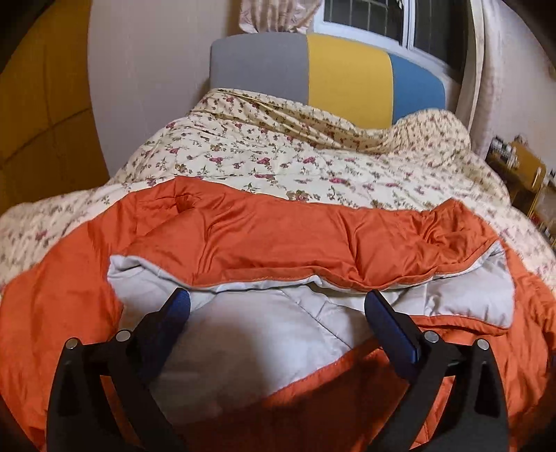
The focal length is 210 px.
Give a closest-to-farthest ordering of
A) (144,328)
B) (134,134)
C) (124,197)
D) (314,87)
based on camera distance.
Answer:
(144,328)
(124,197)
(314,87)
(134,134)

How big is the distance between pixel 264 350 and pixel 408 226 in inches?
6.00

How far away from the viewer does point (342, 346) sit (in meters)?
0.10

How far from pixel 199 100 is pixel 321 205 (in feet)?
3.76

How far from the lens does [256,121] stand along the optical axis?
70.1 cm

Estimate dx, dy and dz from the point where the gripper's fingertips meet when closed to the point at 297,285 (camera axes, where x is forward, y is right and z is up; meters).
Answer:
(0.000, 0.012, 0.002)

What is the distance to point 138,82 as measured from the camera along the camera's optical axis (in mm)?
798

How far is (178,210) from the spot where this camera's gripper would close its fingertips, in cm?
10.5

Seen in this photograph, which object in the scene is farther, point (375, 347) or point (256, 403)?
point (375, 347)

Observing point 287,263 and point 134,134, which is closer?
point 287,263

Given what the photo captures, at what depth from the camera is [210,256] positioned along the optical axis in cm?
11.9

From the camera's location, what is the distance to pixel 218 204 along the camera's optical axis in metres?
0.14

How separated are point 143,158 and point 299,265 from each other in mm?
519

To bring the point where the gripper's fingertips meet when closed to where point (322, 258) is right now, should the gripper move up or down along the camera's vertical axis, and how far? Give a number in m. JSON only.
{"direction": "up", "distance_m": 0.021}

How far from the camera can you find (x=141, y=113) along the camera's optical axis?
3.083 ft

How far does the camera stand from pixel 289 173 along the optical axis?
1.330 ft

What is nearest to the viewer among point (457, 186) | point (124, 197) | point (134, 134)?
point (124, 197)

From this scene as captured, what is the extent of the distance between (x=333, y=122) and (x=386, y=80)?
36.9 cm

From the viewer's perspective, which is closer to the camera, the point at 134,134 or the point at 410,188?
the point at 410,188

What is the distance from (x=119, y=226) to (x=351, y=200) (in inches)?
9.50

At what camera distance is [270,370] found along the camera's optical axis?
0.286 ft

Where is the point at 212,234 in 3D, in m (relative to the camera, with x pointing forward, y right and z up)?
(0.126, -0.040, -0.001)

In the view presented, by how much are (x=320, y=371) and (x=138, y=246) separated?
0.12m

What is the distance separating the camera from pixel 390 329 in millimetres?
79

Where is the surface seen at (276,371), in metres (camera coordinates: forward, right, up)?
(0.087, -0.001, -0.066)

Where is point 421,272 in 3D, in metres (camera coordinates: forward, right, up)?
(0.119, 0.097, -0.026)

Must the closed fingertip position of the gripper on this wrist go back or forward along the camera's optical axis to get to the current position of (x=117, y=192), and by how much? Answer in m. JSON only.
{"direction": "forward", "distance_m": 0.088}
